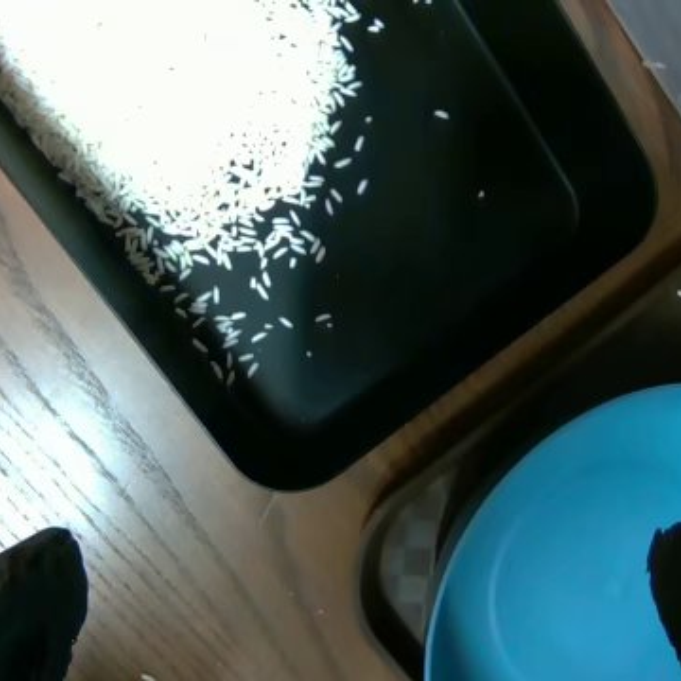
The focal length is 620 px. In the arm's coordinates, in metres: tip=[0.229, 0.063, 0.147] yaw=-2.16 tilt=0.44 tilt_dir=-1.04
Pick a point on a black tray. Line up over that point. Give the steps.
Black tray: pixel (504, 209)
Where the gripper would land: (283, 399)
Error right in the picture: about 0.091 m
Error up in the picture: about 0.079 m
Picture right, in the arm's axes = (cos(yaw), sin(yaw)) = (cos(-2.16), sin(-2.16)) = (-0.556, -0.831)
Picture up, in the arm's axes = (-sin(yaw), cos(yaw)) = (0.831, -0.556)
Move = error right * picture right + error up * picture up = 0.091 * (-0.556, -0.831) + 0.079 * (0.831, -0.556) = (0.015, -0.120) m
New position = tip + move = (0.229, 0.063) + (0.015, -0.120) = (0.244, -0.057) m
Length of the move = sqrt(0.015^2 + (-0.120)^2) = 0.121 m
Lined up before moving (within 0.02 m)? 0.121 >= 0.02, so no
